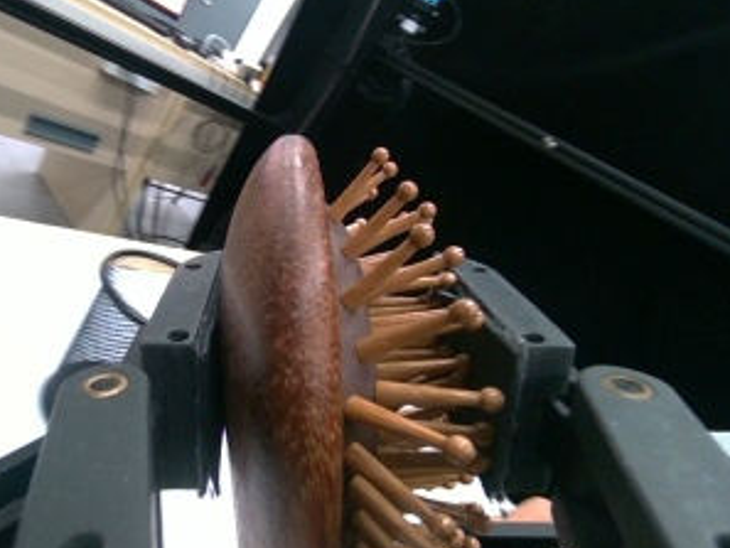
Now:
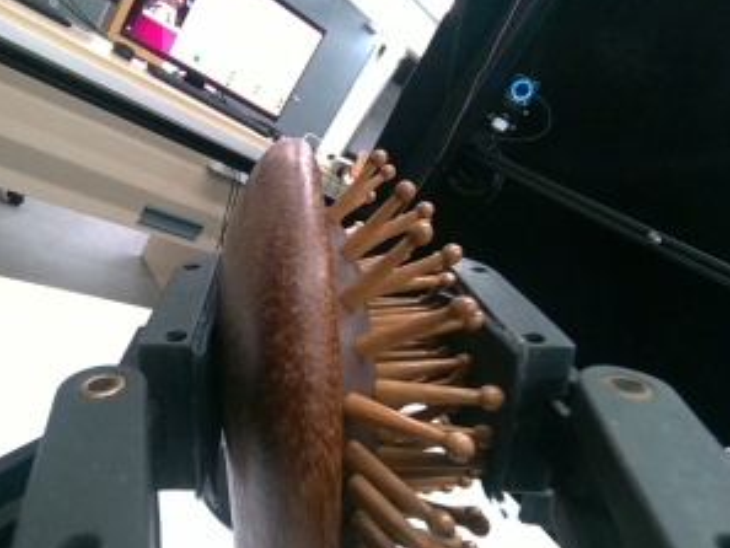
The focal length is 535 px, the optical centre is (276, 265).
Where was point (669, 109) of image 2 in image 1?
[570, 12]
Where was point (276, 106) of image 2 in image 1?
[178, 3]
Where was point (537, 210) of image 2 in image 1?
[442, 117]
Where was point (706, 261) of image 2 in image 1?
[592, 165]
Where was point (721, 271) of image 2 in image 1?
[604, 174]
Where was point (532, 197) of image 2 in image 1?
[438, 104]
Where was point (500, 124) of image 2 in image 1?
[409, 25]
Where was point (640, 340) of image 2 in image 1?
[531, 243]
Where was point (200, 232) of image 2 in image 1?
[96, 143]
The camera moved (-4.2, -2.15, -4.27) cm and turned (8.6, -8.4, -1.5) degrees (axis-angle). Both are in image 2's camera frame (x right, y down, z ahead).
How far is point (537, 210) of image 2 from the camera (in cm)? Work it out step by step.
Same point in image 1: (442, 117)
Lens distortion: small
Corrected for the turn = (442, 117) rotated by (-8.6, 8.4, 1.5) degrees = (529, 200)
Disparity in y = 200 − 210 = -10 px
Pixels from centre = 200 − 265 = -65 px
Depth = (focal length × move down − pixels from centre × move ahead) / disparity = (535 × (-2.15) − (-65) × (-4.27)) / (-10) = (-1150.25 − 277.55) / (-10) = -1427.8 / (-10) = 142.8 cm
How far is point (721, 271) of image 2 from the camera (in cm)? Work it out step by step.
Same point in image 1: (604, 174)
Lens distortion: small
Corrected for the turn = (604, 174) rotated by (-8.6, 8.4, 1.5) degrees = (719, 260)
Disparity in y = 260 − 271 = -11 px
Pixels from centre = 260 − 265 = -5 px
Depth = (focal length × move down − pixels from centre × move ahead) / disparity = (535 × (-2.15) − (-5) × (-4.27)) / (-11) = (-1150.25 − 21.35) / (-11) = -1171.6 / (-11) = 106.5 cm
